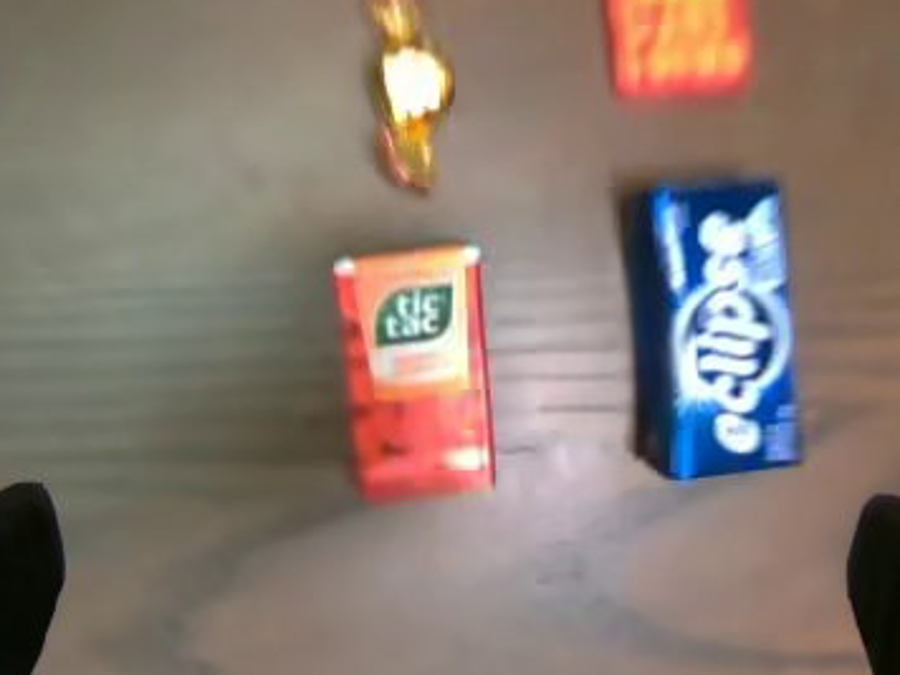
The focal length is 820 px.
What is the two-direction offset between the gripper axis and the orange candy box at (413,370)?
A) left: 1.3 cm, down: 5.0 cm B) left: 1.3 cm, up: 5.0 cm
A)
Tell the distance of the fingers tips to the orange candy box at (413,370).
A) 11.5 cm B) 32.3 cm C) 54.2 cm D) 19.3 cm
A)
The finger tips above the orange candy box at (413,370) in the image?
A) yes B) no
B)
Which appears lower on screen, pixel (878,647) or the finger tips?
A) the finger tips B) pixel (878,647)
B)
